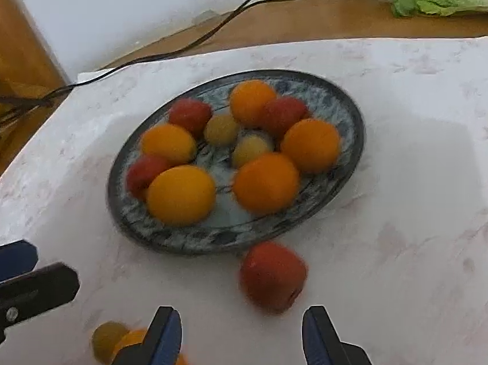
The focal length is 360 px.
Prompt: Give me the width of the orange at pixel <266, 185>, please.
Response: ~3.5 cm

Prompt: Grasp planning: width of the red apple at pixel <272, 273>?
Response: ~2.9 cm

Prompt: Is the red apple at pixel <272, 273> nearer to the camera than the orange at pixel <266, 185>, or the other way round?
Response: the red apple

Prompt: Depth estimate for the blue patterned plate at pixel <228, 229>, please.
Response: ~19.7 cm

